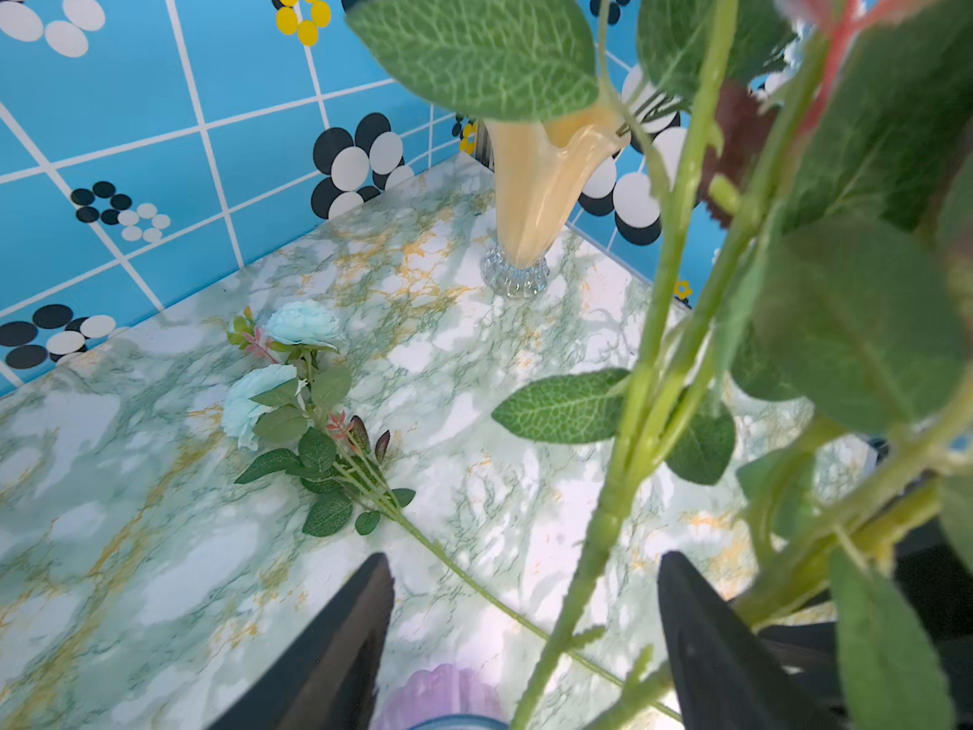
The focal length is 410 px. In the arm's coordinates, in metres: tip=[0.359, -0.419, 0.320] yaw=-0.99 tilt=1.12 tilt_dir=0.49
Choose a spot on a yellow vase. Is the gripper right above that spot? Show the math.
Yellow vase: at (540, 190)
Spot straight below the gripper: (446, 643)
Error right in the picture ≈ 0.046 m
Error up in the picture ≈ 0.330 m
Picture right, in the arm's axes = (cos(yaw), sin(yaw)) = (cos(-0.99), sin(-0.99)) = (0.549, -0.836)
Picture up, in the arm's axes = (-sin(yaw), cos(yaw)) = (0.836, 0.549)
Move = error right * picture right + error up * picture up = 0.046 * (0.549, -0.836) + 0.330 * (0.836, 0.549) = (0.301, 0.143) m
Target = tip + move = (0.359, -0.419) + (0.301, 0.143) = (0.660, -0.276) m
Length of the move = sqrt(0.301^2 + 0.143^2) = 0.333 m
Lined up (within 0.02 m)? 0.333 >= 0.02, so no
